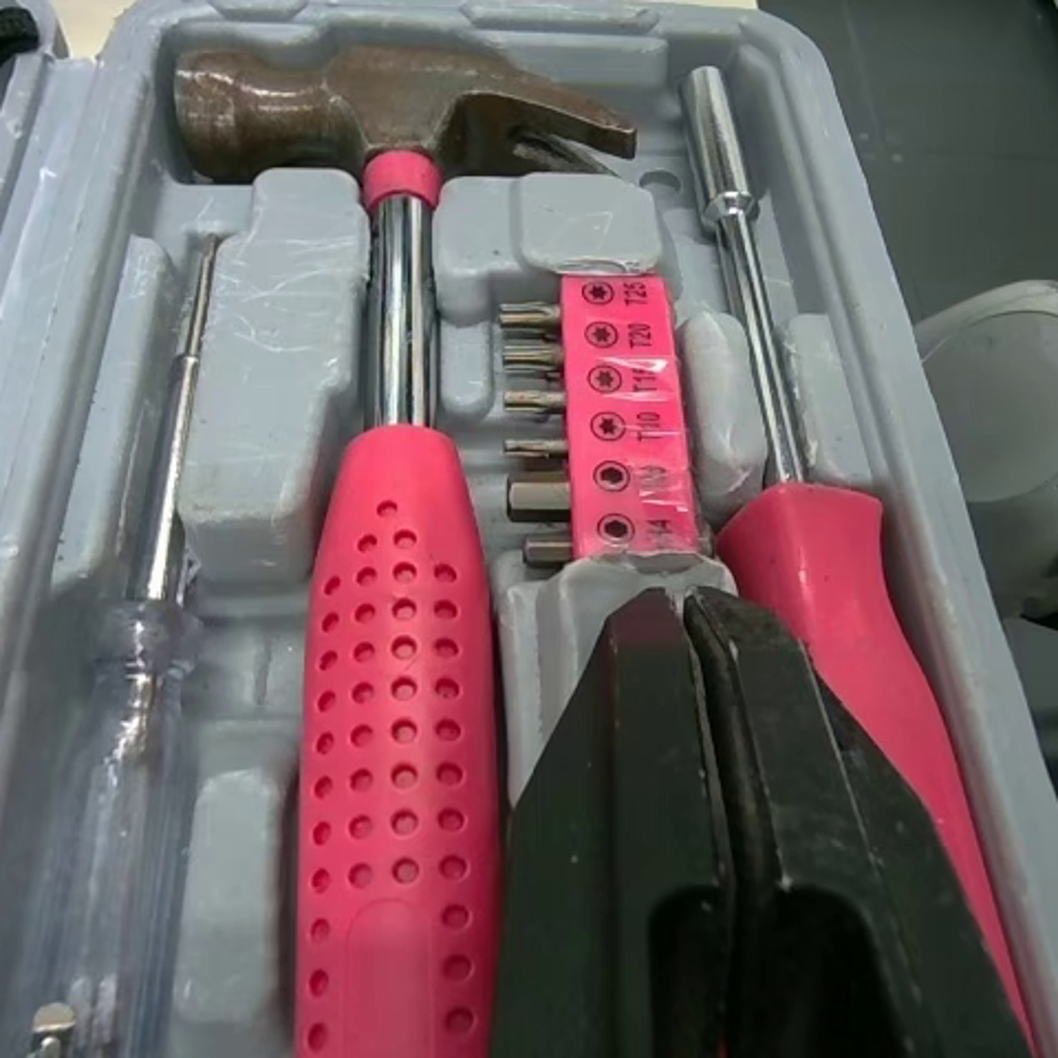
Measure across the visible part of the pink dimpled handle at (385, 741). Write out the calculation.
Actual span: about 2.0 cm
Edge pixels: (305, 740), (495, 744)
Span in pixels = sqrt((495 - 305)^2 + (744 - 740)^2) = 190 px
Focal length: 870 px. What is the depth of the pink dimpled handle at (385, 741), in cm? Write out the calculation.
Distance = focal length * actual span / span in pixels = 870 * 2.0 / 190 = 9.2 cm
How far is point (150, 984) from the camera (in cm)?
8.7
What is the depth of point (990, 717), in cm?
10.7
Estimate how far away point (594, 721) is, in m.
0.08
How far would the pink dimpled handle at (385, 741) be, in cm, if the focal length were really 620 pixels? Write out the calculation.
Distance = focal length * actual span / span in pixels = 620 * 2.0 / 190 = 6.5 cm
